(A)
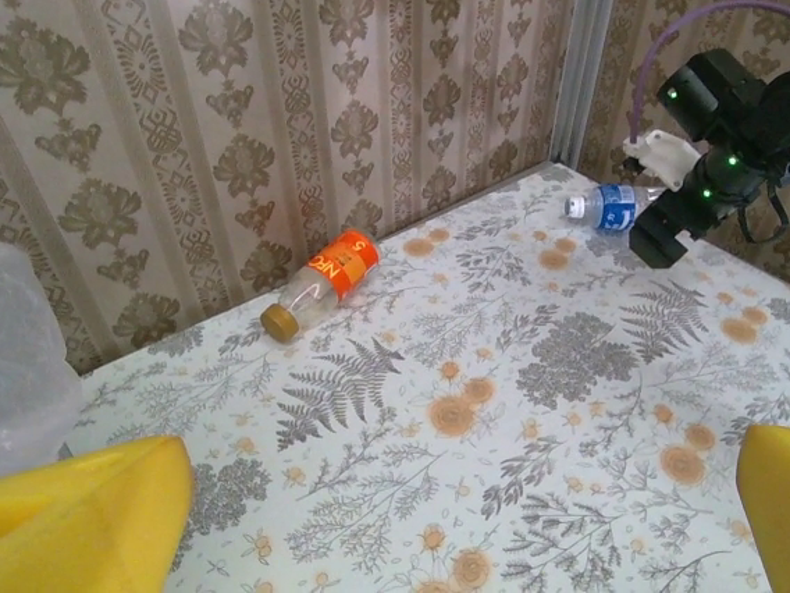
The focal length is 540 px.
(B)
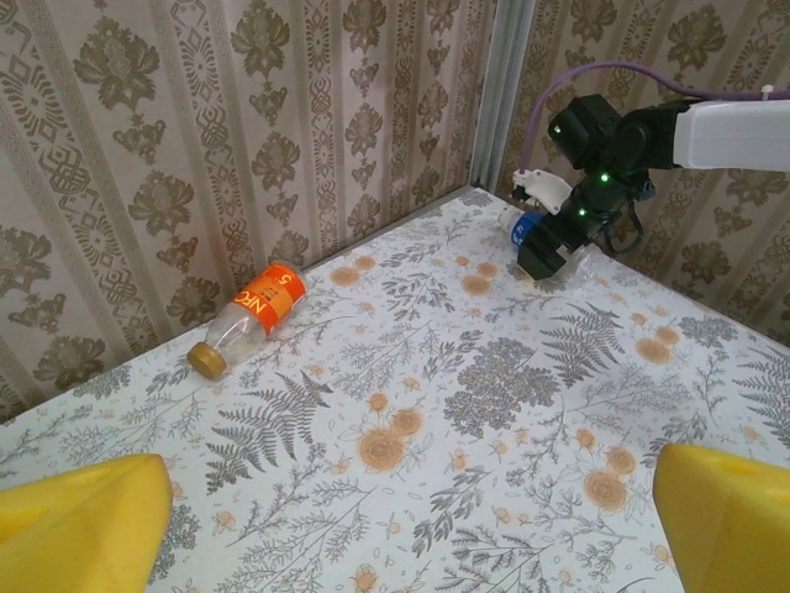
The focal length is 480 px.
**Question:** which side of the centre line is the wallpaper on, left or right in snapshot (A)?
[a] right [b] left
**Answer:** b

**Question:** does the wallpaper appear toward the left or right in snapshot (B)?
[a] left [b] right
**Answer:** a

